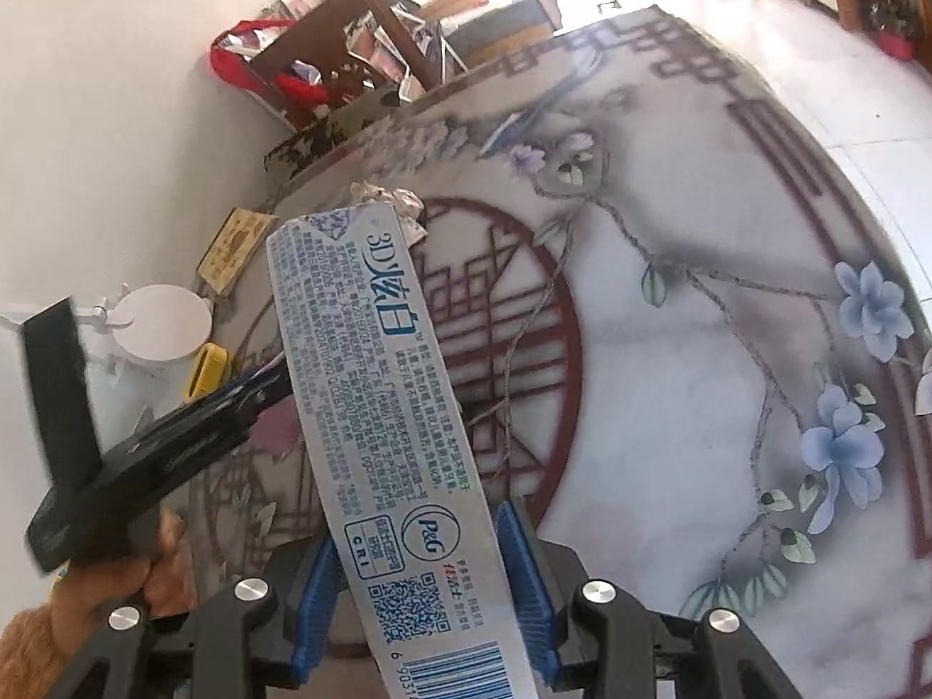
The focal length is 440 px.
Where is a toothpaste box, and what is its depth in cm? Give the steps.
Location: (384, 431)
Edge pixels: (322, 505), (473, 461)
Apparent size = √((473 − 322)² + (505 − 461)²) = 157 px
True size ≈ 3.8 cm
Depth = focal length × true size / apparent size = 440 × 3.8 / 157 = 10.6 cm
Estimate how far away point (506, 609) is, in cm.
9.5
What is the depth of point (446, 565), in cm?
9.8
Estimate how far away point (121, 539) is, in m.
0.162
